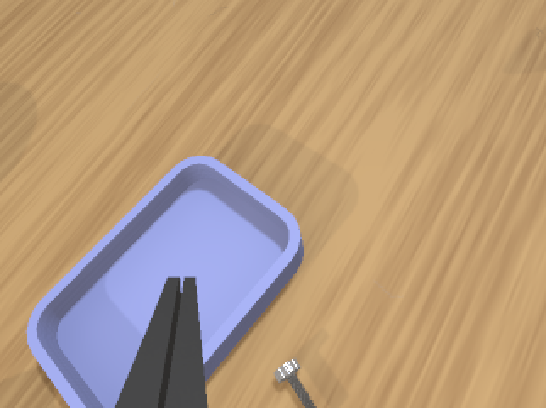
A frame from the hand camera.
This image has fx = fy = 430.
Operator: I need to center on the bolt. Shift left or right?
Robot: right
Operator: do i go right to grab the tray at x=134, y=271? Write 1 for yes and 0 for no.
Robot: 0
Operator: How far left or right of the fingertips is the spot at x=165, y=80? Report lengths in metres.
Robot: 0.025 m left
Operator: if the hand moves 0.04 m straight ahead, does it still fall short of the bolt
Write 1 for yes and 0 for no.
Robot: 0
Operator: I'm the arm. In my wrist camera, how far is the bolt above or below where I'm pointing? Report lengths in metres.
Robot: 0.065 m down
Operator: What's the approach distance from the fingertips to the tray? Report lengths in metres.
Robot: 0.077 m
